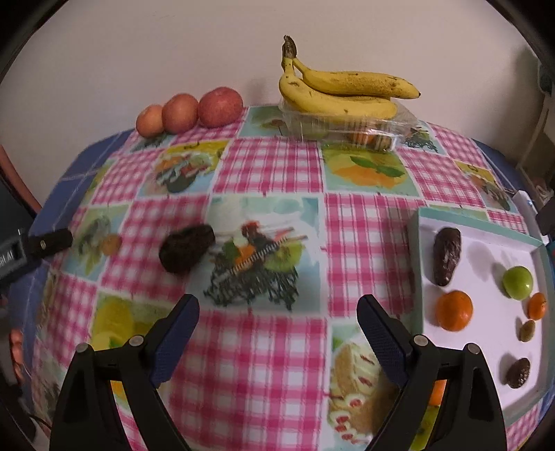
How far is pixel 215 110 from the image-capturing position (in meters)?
0.285

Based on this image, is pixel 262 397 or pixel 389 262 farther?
pixel 389 262

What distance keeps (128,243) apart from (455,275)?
0.357 metres

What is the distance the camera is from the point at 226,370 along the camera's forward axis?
13.7 centimetres

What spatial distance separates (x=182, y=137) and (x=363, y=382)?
0.416 metres

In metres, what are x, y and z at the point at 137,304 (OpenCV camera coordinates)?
(-0.136, 0.065, 0.168)

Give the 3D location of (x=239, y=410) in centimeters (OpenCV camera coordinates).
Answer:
(-2.7, 12.9, 11.9)

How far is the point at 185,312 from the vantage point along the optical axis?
9.1cm

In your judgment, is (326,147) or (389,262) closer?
(389,262)

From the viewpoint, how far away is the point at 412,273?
0.164 metres

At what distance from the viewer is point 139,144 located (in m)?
0.334

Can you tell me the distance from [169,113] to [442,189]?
0.437m

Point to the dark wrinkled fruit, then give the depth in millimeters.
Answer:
[186, 248], 166 millimeters

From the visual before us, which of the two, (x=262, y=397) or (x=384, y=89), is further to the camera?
(x=384, y=89)

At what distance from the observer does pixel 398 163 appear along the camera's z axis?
0.238m

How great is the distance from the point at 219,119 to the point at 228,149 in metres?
0.078

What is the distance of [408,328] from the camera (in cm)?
13.9

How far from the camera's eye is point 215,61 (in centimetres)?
28.9

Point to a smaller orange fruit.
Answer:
(537, 305)

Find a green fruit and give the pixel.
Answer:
(518, 283)

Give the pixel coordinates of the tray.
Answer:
(498, 358)

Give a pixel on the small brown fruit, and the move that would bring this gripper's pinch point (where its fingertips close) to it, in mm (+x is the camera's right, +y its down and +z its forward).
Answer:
(111, 245), offset (-187, -29, 58)
